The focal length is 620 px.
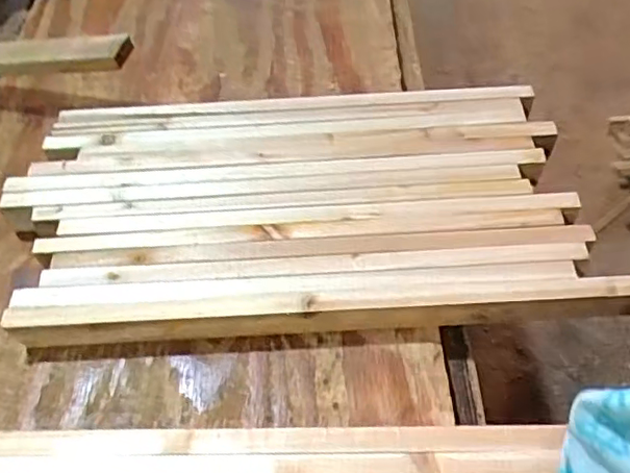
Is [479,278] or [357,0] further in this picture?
[357,0]

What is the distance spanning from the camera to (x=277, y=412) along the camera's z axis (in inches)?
19.94

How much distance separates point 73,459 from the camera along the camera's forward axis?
17.77 inches

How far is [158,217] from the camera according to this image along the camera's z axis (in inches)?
22.99

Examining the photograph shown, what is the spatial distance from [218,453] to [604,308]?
0.337m

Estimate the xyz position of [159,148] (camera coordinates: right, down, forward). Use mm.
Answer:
(-161, -91, 639)

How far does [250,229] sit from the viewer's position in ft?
1.867

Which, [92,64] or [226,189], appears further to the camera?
[92,64]

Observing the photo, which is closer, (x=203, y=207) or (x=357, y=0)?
(x=203, y=207)

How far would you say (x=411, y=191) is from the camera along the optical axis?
58.3 centimetres

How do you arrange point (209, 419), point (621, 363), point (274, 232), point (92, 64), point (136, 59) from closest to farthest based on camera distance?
point (209, 419) → point (274, 232) → point (92, 64) → point (136, 59) → point (621, 363)

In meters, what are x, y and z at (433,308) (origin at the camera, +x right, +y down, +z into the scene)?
(0.100, 0.061, 0.518)

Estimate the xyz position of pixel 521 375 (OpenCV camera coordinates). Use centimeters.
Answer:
(41.1, 27.7, 122.6)

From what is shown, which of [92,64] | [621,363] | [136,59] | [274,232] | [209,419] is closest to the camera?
[209,419]

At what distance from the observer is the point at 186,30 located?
83.5cm

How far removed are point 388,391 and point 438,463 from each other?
3.30 inches

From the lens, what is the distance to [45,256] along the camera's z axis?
22.48 inches

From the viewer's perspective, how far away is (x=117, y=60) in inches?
26.63

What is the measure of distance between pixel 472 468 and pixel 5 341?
16.24 inches

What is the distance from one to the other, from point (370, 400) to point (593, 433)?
239 mm

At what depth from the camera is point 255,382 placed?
20.48 inches

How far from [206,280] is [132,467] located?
163mm

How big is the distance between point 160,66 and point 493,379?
871 mm
